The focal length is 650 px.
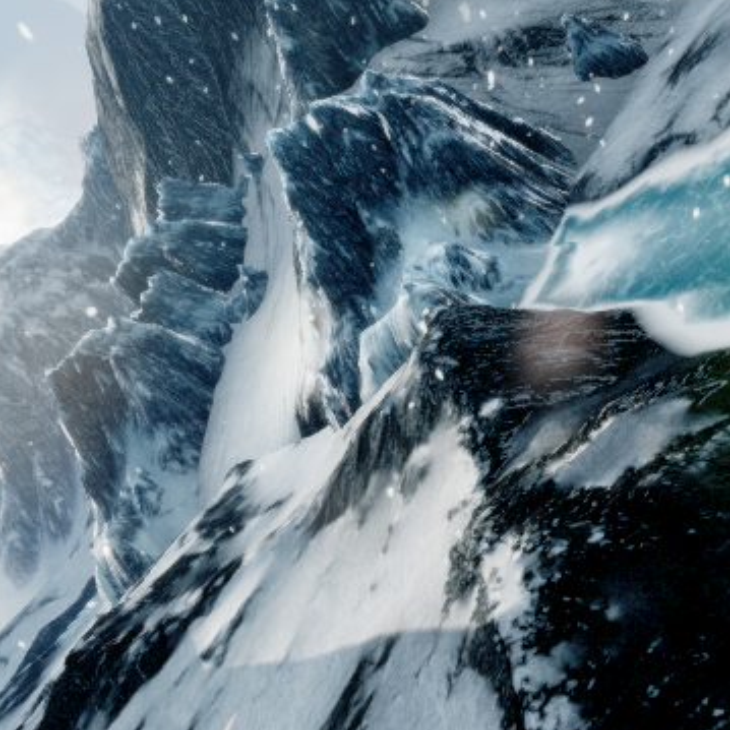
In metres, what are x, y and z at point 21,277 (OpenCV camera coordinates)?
(-37.51, -9.82, 73.73)

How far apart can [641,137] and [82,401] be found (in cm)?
2194

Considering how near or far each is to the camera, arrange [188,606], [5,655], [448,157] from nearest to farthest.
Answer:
1. [188,606]
2. [448,157]
3. [5,655]

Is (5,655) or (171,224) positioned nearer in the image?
(171,224)

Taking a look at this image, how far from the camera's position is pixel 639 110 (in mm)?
12936

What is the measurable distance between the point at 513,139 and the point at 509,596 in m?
13.4

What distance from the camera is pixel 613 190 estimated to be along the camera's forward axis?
11.1 meters

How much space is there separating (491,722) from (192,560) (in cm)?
1168

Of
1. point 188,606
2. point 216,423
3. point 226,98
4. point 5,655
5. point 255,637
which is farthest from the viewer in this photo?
point 5,655

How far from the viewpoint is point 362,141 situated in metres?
16.1

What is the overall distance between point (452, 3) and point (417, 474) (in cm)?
1880

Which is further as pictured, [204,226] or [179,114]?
[179,114]

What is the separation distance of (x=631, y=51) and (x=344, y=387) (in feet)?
35.4

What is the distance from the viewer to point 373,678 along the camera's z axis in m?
5.00

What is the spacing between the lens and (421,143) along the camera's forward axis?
1490 centimetres

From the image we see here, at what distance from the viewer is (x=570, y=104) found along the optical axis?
51.7ft

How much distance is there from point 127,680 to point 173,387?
552 inches

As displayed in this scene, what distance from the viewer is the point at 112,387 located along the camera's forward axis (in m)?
25.2

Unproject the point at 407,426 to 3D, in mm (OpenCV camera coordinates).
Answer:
(526, 709, 7788)

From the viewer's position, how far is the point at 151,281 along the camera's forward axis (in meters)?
29.1

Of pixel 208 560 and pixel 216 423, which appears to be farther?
pixel 216 423

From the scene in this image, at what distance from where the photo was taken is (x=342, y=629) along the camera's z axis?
21.5ft

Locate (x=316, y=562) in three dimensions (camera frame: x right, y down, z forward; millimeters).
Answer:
(-599, 2489, 8457)
